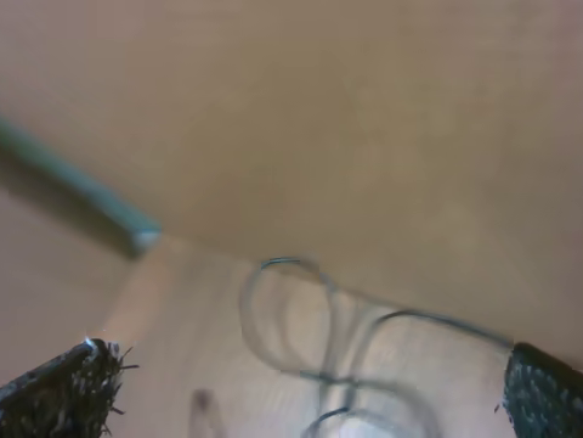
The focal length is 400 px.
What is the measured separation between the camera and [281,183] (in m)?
0.284

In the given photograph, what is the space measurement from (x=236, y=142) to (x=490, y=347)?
1.118 ft

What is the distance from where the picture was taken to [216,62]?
189 mm

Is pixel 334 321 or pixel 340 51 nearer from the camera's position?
pixel 340 51

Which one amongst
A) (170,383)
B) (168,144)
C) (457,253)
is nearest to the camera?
(457,253)

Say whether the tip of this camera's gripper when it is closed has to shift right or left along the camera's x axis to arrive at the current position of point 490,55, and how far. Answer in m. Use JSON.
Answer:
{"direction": "right", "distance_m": 0.057}

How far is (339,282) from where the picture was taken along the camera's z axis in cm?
47.5

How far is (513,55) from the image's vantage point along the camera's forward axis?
11.8 cm

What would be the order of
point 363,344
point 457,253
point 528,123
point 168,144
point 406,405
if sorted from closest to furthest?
1. point 528,123
2. point 457,253
3. point 168,144
4. point 406,405
5. point 363,344

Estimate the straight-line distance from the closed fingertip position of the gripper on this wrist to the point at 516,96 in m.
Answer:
0.111

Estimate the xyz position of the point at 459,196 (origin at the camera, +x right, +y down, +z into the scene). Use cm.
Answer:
(8.8, -1.2, 20.0)

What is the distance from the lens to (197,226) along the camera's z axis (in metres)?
0.529

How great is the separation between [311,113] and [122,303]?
1.793 ft

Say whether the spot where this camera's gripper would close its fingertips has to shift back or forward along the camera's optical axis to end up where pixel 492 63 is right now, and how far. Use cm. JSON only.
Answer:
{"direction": "forward", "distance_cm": 2.7}

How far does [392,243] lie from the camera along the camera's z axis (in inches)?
11.69

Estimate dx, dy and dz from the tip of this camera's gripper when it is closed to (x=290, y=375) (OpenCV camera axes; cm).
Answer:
(-0.6, 15.3, 37.9)

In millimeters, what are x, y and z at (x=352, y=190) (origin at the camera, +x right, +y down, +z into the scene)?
(39, -18, 245)

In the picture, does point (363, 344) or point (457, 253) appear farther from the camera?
point (363, 344)

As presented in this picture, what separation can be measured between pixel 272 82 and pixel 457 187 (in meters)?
0.105

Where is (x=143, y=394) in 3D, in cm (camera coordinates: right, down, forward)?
(-19.7, 23.5, 54.0)

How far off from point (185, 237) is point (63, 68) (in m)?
0.384

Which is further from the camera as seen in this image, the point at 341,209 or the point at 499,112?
the point at 341,209

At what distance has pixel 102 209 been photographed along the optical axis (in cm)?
58.1

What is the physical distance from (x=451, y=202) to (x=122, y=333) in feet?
1.797

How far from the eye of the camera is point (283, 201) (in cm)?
31.7

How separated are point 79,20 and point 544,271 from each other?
302mm

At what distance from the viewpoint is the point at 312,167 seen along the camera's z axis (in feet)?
0.782
